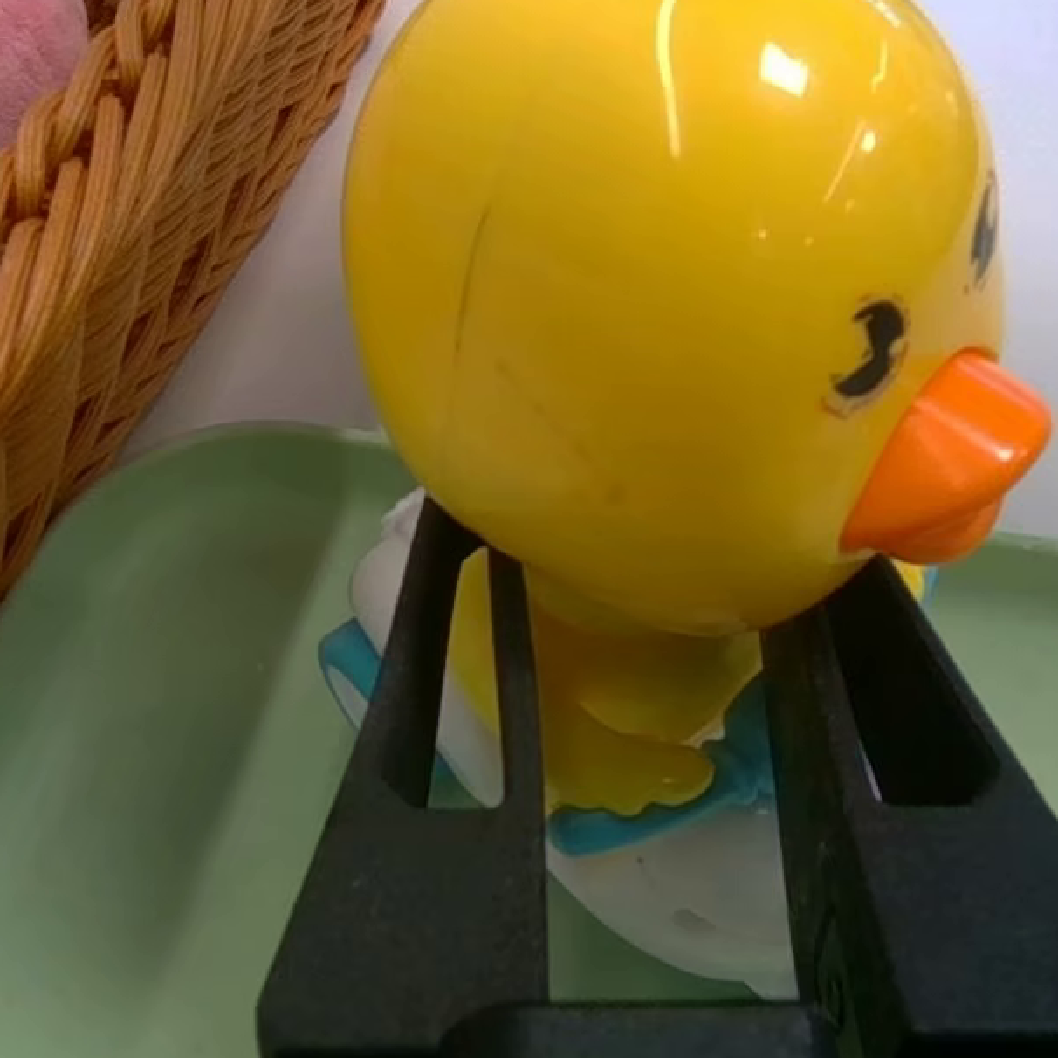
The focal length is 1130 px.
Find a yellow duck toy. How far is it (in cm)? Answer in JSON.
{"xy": [707, 411], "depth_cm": 9.1}
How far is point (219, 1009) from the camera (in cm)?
15.1
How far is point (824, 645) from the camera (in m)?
0.109
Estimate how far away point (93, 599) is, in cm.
18.6
